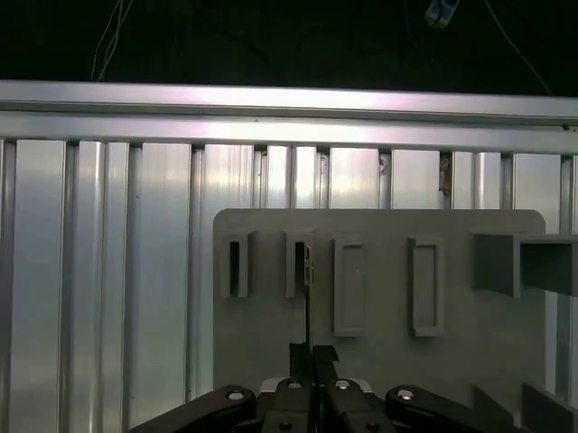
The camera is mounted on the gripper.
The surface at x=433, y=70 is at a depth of 108cm.
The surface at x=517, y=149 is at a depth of 23cm.
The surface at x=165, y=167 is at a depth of 23cm.
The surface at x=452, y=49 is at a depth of 108cm.
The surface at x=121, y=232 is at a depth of 23cm.
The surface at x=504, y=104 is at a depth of 23cm.
